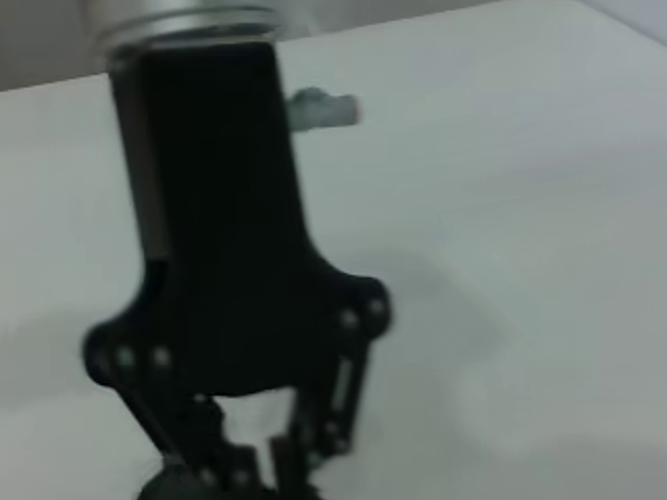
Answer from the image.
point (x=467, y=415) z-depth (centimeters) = 49.7
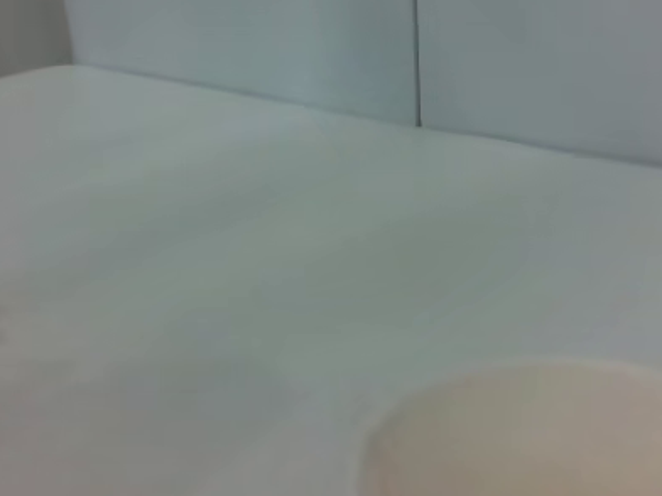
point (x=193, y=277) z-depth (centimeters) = 46.9
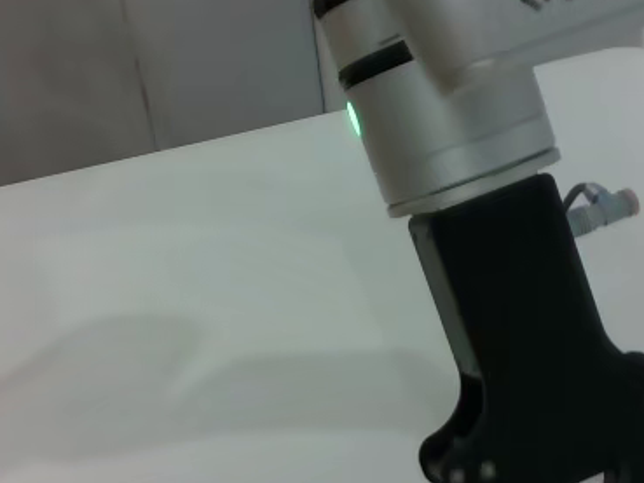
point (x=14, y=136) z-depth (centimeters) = 197.4
